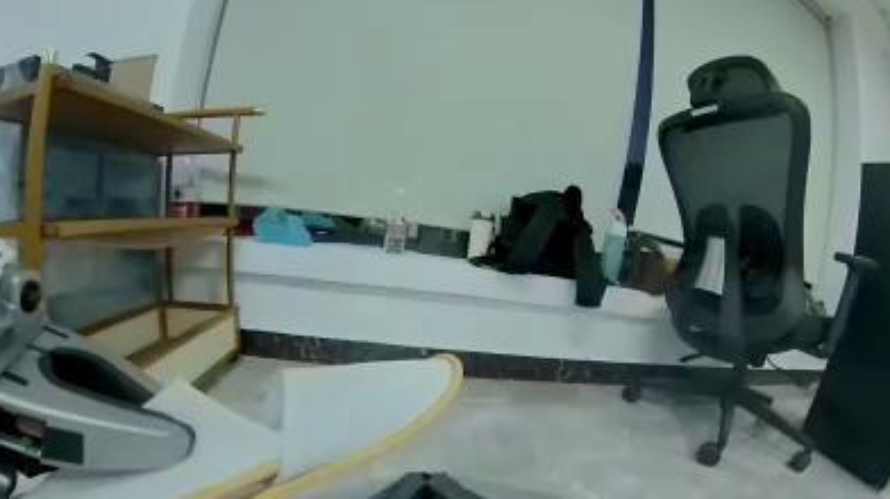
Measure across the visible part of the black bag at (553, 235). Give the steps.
Real size ≈ 35.4 cm
Edge pixels: (507, 215), (598, 255)
Size in the image = sqrt((598 - 507)^2 + (255 - 215)^2) = 99 px
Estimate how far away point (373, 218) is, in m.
1.226
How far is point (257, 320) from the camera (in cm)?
108.4
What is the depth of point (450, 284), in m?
1.120
